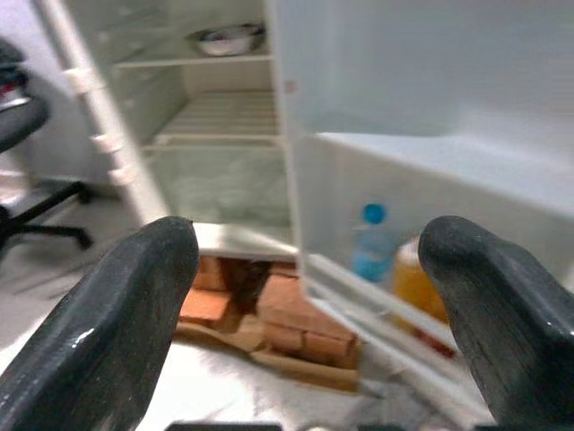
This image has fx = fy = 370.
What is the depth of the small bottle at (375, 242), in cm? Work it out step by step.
True size ≈ 5.6 cm
Edges: (355, 240), (394, 245)
Size in the image = √((394 − 355)² + (245 − 240)²) = 39 px
Depth = focal length × true size ÷ size in the image = 370 × 5.6 ÷ 39 = 53.1 cm
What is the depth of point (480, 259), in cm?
7.6
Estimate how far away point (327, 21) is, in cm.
42.6
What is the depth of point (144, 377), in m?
0.073
